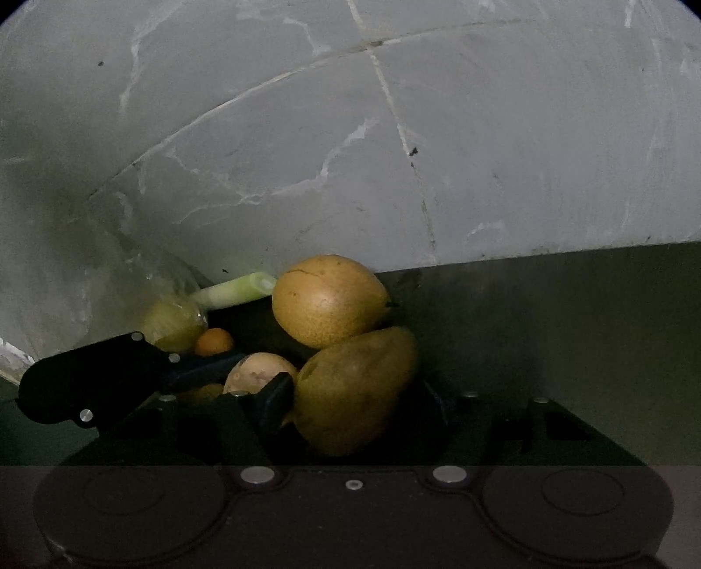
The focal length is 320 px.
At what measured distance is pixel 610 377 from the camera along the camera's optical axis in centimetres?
13.8

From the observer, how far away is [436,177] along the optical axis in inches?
6.55

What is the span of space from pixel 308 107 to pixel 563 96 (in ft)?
0.405

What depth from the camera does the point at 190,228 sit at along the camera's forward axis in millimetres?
213

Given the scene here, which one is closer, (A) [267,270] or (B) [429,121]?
(B) [429,121]

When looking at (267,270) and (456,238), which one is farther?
(267,270)

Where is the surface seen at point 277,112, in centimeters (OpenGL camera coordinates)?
(-3.8, 9.3, -13.9)

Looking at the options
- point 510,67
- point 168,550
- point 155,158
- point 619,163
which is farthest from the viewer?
point 155,158

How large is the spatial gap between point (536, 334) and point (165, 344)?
0.244m

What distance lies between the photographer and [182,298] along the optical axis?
233 millimetres

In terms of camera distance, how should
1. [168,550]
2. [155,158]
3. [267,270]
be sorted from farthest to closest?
[267,270] > [155,158] > [168,550]

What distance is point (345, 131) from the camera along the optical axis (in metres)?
0.148

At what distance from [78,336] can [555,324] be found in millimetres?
306

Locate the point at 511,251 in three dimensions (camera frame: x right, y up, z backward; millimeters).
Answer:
(104, 35, -201)

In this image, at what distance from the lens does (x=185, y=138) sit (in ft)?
0.490

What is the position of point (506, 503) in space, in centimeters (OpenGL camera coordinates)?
(2.6, -3.4, -4.5)

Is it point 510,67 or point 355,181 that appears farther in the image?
point 355,181

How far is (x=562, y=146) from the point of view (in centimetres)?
13.4

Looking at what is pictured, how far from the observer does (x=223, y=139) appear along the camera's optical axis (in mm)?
151

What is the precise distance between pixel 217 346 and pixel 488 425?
19.6 cm

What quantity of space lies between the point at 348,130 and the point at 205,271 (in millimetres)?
172

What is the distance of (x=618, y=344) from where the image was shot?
143 millimetres

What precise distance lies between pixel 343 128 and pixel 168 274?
0.582ft
